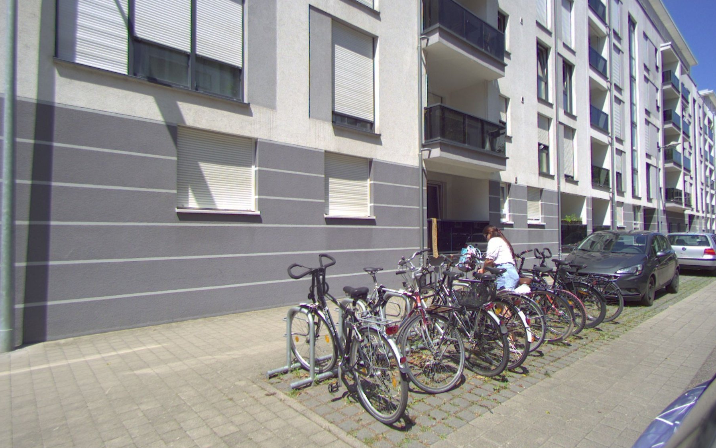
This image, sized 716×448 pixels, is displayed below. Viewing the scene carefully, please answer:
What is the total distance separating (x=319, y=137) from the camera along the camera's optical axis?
8144mm

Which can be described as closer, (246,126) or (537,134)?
(246,126)

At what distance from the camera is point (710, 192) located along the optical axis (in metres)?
45.2

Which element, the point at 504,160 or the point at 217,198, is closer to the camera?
the point at 217,198

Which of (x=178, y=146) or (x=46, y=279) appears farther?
(x=178, y=146)

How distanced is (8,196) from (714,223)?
59.6 m

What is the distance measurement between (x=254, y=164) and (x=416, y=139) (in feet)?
15.1

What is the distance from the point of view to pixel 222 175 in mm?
6875

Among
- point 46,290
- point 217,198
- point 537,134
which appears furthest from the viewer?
point 537,134

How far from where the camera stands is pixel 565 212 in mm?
19255

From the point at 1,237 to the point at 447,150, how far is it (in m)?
8.75

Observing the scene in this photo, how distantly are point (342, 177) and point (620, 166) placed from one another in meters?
20.1

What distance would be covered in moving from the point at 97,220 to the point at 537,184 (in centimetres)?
1406

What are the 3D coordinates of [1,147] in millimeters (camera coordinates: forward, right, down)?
(4777, -4384, -911)

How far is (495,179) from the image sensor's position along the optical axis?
12779 mm

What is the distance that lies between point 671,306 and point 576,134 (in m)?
12.1

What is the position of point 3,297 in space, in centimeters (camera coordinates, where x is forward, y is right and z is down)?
(464, -423, 84)

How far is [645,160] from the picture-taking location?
83.4 feet

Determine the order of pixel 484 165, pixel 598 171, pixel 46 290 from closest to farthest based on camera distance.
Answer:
pixel 46 290 → pixel 484 165 → pixel 598 171

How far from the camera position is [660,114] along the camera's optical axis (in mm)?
28648

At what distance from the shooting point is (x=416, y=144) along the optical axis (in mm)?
10176

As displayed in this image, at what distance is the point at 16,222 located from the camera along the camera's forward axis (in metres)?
4.77

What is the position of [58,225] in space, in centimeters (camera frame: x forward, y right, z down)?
(517, -398, 1)
